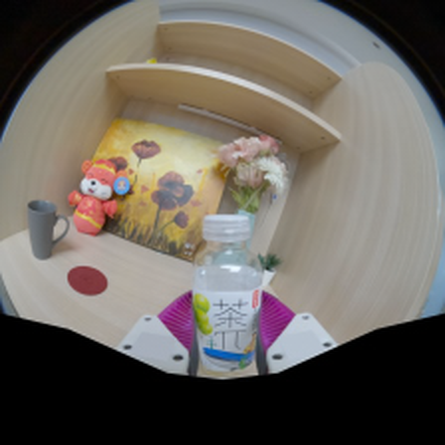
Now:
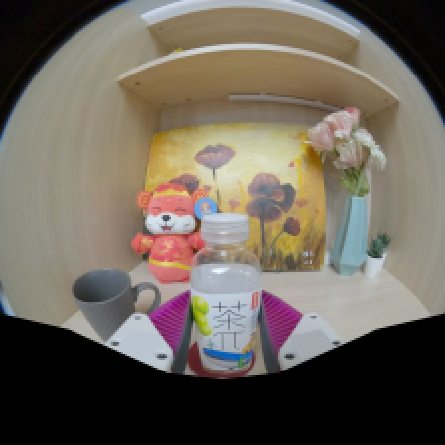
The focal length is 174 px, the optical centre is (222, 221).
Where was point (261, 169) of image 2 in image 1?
[173, 169]
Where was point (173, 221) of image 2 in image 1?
[96, 187]
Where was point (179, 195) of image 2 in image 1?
[107, 170]
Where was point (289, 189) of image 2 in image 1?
[188, 190]
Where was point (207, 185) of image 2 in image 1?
[131, 170]
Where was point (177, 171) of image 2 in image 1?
[116, 153]
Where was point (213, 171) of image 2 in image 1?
[139, 160]
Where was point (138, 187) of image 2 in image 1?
[87, 156]
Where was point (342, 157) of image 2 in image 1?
[240, 176]
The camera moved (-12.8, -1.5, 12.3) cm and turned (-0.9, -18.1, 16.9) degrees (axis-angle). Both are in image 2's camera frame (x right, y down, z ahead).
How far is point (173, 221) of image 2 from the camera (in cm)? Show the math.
Match in image 1: (96, 187)
Lens distortion: too large to triangulate
Depth by eye ≈ 34.2 cm
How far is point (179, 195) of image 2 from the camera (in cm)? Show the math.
Match in image 1: (107, 170)
Lens distortion: too large to triangulate
Depth by eye ≈ 36.6 cm
